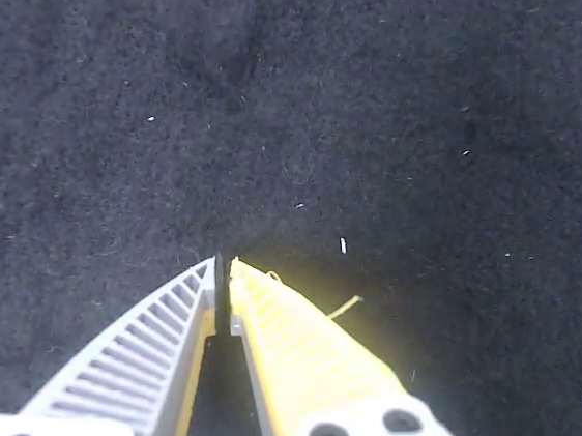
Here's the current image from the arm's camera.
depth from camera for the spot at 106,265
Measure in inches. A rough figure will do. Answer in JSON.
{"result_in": 5}

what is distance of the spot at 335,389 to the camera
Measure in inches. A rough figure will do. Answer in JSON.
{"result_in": 3}

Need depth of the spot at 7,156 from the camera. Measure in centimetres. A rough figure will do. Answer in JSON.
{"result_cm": 12}

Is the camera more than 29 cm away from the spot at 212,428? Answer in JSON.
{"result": false}

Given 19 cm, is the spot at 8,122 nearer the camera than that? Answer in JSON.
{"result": true}

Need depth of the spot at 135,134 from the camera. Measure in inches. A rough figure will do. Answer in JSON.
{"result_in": 5}

